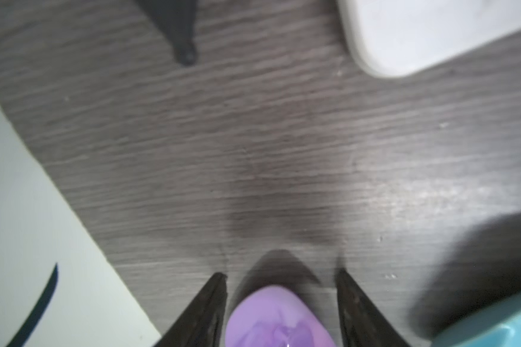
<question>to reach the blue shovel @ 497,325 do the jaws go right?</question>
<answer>Yes</answer>
